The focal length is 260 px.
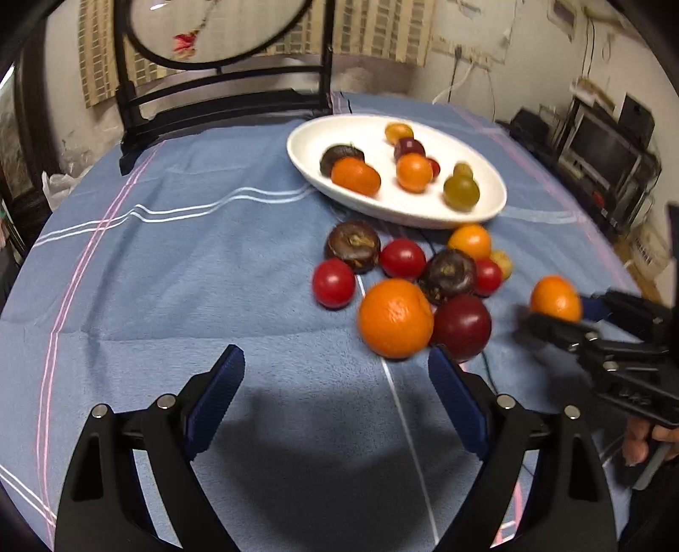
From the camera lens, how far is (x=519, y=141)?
2.910ft

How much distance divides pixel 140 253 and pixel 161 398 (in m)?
0.179

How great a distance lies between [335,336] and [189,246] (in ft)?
0.468

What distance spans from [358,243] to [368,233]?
0.012 meters

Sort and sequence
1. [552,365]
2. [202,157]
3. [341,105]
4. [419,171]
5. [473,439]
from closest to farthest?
[473,439] < [552,365] < [419,171] < [202,157] < [341,105]

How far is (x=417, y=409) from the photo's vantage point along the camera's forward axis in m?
0.132

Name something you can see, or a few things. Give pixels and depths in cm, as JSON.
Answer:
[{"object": "dark red plum", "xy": [463, 327], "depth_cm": 13.4}, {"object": "white oval plate", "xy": [403, 217], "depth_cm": 19.6}]

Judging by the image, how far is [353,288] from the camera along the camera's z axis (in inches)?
6.55

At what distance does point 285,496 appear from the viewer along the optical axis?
0.097 m

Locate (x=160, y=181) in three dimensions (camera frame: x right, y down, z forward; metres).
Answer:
(-0.219, -0.123, 0.256)

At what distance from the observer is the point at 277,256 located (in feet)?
0.637

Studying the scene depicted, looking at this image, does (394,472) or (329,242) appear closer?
(394,472)

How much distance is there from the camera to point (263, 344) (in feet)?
0.500

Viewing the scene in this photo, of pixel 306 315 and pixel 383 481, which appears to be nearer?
pixel 383 481

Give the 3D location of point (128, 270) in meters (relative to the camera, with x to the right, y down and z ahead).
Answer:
(-0.179, -0.008, 0.173)

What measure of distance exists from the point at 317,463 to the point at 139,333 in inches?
5.67

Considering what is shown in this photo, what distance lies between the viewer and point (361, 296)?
0.179m

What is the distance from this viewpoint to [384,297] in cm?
13.4
